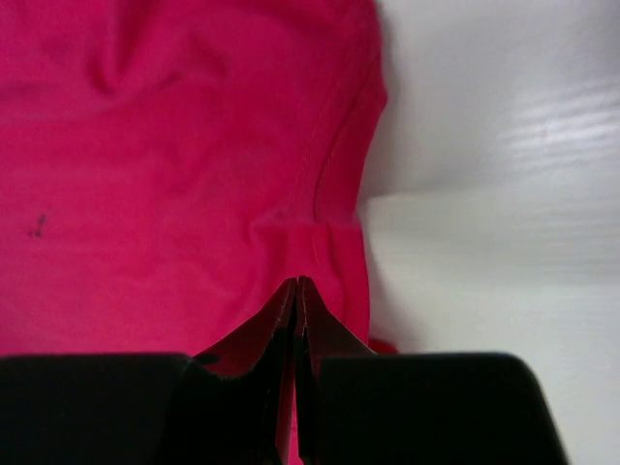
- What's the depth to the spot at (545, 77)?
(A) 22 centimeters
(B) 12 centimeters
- (B)
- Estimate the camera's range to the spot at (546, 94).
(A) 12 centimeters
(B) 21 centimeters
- (A)
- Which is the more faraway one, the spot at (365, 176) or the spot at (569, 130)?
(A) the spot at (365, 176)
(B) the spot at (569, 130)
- (A)
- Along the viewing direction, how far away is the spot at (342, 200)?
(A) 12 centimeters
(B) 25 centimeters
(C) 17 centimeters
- (C)
